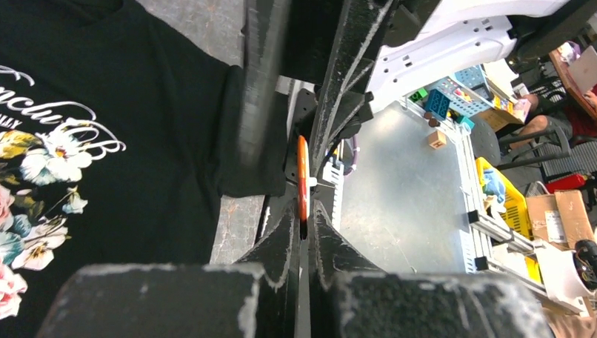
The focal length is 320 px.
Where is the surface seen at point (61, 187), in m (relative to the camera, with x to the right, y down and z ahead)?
(-0.240, 0.018, 0.330)

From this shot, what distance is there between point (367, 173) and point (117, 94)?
0.42 meters

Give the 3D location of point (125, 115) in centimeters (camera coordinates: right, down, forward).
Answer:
(-21.0, -6.5, 39.4)

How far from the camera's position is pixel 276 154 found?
49.6 centimetres

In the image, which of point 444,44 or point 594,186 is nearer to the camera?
point 444,44

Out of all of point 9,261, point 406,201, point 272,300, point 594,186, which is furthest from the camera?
point 594,186

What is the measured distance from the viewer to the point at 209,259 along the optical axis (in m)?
0.38

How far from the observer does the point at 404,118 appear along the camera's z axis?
2.516 feet

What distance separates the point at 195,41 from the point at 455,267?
640 mm

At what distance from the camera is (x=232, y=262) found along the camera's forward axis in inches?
15.66

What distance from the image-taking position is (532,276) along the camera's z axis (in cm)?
81.8

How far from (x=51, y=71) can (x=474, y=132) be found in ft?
4.92

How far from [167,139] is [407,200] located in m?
0.46

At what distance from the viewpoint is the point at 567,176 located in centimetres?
343.5

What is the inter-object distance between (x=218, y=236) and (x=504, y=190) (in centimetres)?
125.9

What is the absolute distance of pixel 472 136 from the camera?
137.6cm

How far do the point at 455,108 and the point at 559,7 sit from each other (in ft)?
1.98

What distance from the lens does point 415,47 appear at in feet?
1.36

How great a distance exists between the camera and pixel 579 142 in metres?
2.88

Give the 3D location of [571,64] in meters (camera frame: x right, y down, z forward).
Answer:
(2.350, -0.896, 2.648)

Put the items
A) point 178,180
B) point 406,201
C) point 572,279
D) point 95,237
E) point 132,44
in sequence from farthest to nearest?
point 572,279 > point 406,201 > point 132,44 > point 178,180 > point 95,237

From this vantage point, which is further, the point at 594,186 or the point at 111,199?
the point at 594,186

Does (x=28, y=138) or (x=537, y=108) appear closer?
(x=28, y=138)
